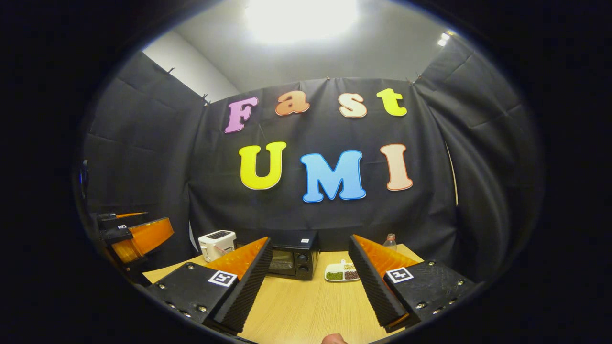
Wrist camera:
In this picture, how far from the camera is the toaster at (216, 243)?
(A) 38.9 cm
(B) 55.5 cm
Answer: (B) 55.5 cm
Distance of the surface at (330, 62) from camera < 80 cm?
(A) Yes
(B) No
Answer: (B) No
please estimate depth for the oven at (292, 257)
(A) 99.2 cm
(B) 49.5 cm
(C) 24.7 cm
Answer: (B) 49.5 cm
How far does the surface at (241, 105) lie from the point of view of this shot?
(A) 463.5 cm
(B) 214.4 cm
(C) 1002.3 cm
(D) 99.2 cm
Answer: (D) 99.2 cm
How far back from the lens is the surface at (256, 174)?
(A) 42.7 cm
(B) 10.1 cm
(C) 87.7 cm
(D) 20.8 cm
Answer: (C) 87.7 cm
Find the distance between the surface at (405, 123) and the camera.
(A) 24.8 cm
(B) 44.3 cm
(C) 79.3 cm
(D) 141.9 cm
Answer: (C) 79.3 cm
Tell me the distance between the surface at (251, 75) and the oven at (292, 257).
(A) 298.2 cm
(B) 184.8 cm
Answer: (A) 298.2 cm
